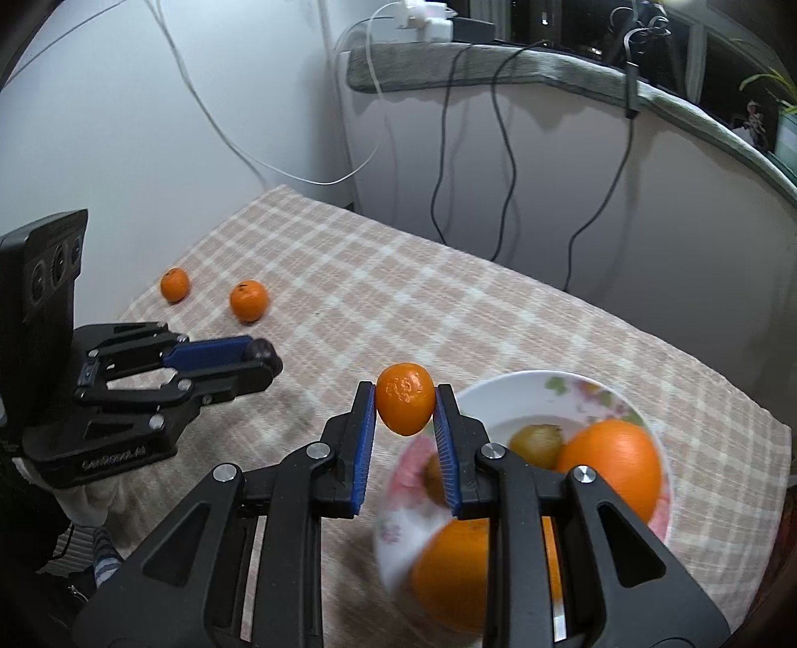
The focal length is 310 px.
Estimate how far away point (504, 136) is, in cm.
33.8
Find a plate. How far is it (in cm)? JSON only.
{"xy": [503, 399], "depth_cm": 17.1}
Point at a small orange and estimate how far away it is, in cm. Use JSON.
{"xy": [405, 405], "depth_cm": 11.0}
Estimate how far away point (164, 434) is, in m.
0.089
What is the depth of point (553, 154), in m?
0.318
